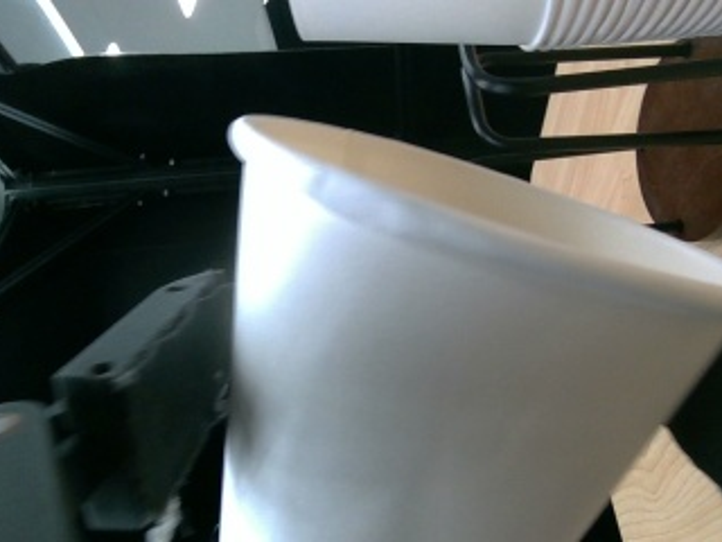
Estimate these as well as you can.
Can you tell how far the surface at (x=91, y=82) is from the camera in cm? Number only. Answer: 138.6
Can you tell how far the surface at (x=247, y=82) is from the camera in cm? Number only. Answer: 137.2
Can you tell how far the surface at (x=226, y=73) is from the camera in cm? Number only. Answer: 135.9
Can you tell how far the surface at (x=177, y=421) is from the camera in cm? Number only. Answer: 7.3
